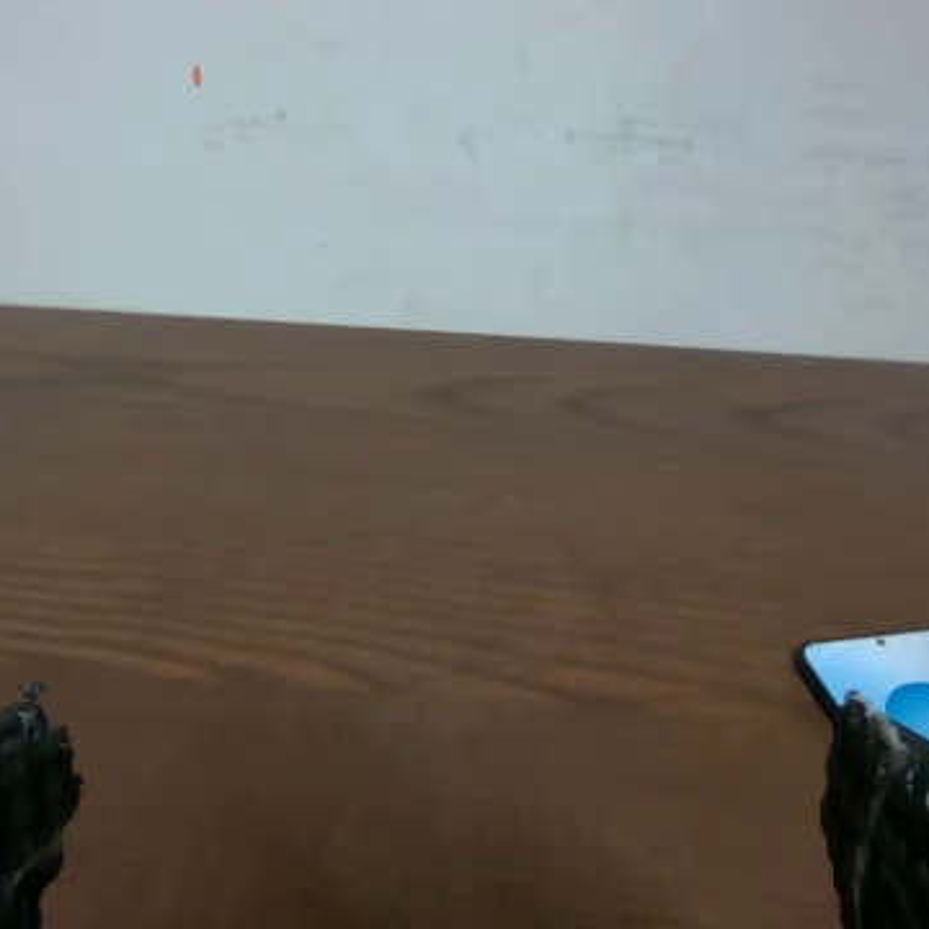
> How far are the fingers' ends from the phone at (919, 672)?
29.6 cm
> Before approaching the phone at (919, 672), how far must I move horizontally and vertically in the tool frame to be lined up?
right by 18.0 cm / down by 14.4 cm
